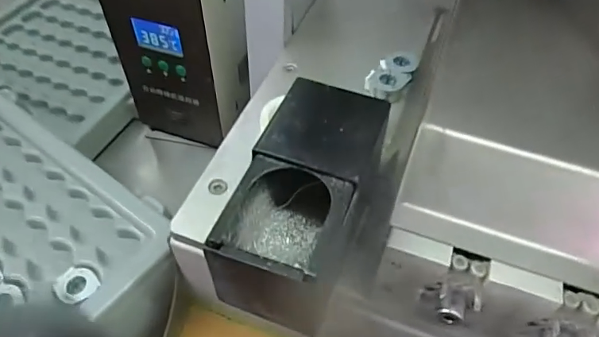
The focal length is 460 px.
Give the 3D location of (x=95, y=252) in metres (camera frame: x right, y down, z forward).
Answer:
(-0.146, 0.060, 0.328)

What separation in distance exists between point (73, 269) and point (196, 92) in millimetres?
226

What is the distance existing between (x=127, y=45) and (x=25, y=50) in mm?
287

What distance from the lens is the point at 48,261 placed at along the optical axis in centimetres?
32.5

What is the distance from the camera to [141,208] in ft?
1.108

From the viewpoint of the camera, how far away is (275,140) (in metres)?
0.224

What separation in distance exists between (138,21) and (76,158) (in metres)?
0.150

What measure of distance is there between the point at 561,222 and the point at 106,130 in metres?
0.476

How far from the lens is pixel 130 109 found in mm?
565

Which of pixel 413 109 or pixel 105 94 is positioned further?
pixel 105 94

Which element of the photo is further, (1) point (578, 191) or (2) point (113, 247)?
(2) point (113, 247)

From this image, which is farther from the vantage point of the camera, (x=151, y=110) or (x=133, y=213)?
(x=151, y=110)

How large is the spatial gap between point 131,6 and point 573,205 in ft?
1.284

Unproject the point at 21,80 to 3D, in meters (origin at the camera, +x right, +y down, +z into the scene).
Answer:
(-0.367, -0.116, 0.604)

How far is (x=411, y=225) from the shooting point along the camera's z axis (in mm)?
204

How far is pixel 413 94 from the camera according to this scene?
0.960 feet

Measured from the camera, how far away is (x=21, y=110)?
0.413m

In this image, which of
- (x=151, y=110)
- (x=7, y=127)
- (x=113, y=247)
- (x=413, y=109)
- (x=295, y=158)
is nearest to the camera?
(x=295, y=158)

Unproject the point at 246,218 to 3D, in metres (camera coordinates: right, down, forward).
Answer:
(-0.027, 0.025, 0.231)

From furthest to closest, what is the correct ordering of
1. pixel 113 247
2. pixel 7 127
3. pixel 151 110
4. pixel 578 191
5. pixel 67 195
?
pixel 151 110 > pixel 7 127 > pixel 67 195 > pixel 113 247 > pixel 578 191

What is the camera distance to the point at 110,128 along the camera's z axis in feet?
1.783

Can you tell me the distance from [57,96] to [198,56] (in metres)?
0.254

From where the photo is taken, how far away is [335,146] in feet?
0.732
